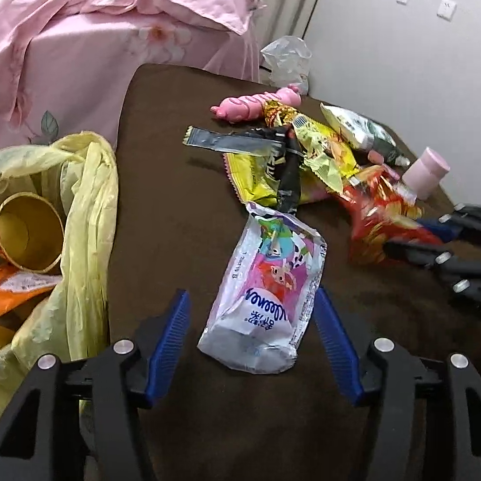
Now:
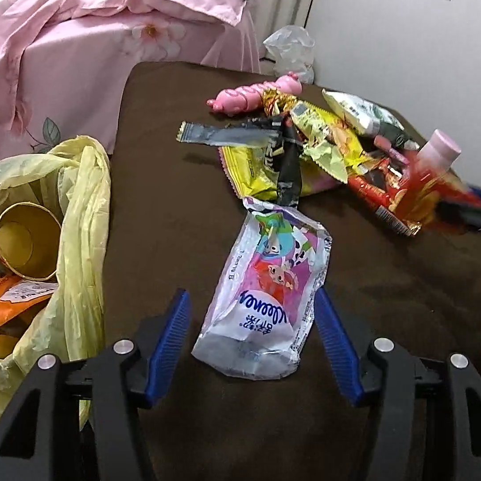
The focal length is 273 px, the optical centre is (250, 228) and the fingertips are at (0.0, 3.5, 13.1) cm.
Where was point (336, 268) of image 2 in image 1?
[330, 273]
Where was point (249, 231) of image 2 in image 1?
[250, 234]
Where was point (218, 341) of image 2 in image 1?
[224, 334]
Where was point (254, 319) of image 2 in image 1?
[258, 315]
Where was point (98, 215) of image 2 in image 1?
[106, 210]
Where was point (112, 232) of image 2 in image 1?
[119, 228]
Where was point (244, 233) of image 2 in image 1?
[245, 236]
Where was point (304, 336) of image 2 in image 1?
[300, 334]
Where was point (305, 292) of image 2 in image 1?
[302, 293]
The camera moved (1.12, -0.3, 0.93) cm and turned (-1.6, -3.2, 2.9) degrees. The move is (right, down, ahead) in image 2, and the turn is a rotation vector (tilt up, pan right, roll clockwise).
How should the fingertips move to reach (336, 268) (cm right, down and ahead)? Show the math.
Same point in image 1: (330, 273)
Lens distortion: too large to triangulate
Estimated depth ≈ 18.1 cm
Right of the camera ≈ 5.9 cm
Down from the camera ≈ 2.8 cm
Offset = (right, down, depth) - fingertips = (5.9, 2.8, 18.1) - (0.0, 3.5, 13.1) = (5.9, -0.7, 5.0) cm
Between the fingers? no
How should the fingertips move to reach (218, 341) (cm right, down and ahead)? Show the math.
Same point in image 1: (224, 334)
Lens distortion: small
With the camera's turn undone = (224, 334) rotated by (1.6, 3.2, -2.9) degrees = (245, 326)
Shift in x = 245 - 218 = 27 px
Pixels from centre = 245 - 250 = -5 px
Depth = (focal length * move right - pixels from centre * move ahead) / shift = (273 * 1.12 - (-5) * 0.93) / 27 = (305.76 - (-4.65)) / 27 = 310.41 / 27 = 11.5 cm
Right of the camera ≈ -1.5 cm
Down from the camera ≈ 5.1 cm
Offset = (right, down, depth) - fingertips = (-1.5, 5.1, 11.5) - (0.0, 3.5, 13.1) = (-1.5, 1.6, -1.6) cm
Between the fingers? maybe
